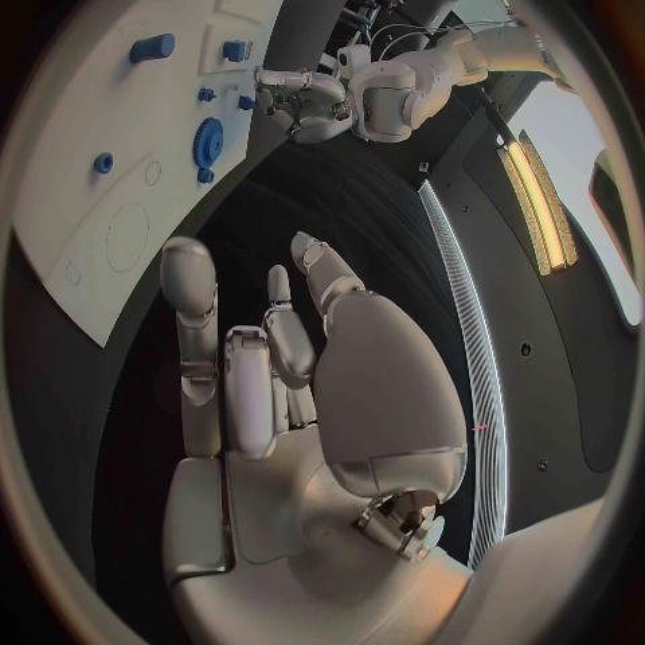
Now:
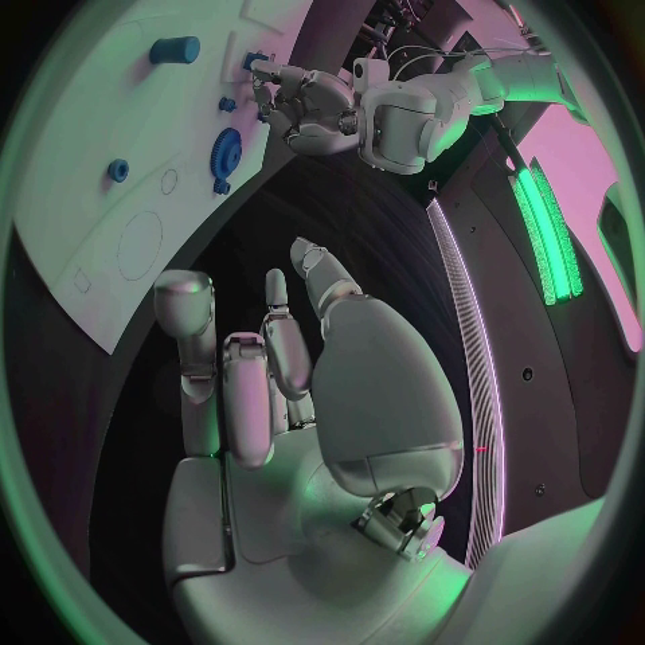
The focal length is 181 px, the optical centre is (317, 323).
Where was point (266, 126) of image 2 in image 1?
[248, 113]
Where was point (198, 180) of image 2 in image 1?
[181, 170]
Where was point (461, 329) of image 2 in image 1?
[457, 308]
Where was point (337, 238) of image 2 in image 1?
[329, 224]
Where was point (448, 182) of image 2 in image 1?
[439, 162]
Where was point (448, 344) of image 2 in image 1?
[445, 324]
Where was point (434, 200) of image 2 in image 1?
[426, 182]
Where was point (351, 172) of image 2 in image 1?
[340, 158]
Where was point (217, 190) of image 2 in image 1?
[200, 179]
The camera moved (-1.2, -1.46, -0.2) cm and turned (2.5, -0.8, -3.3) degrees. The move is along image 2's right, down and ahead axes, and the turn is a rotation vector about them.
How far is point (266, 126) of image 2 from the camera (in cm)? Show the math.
Match in image 1: (248, 113)
Lens distortion: too large to triangulate
Depth ~ 25.8 cm
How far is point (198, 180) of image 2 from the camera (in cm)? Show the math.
Match in image 1: (181, 170)
Lens distortion: too large to triangulate
Depth ~ 17.4 cm
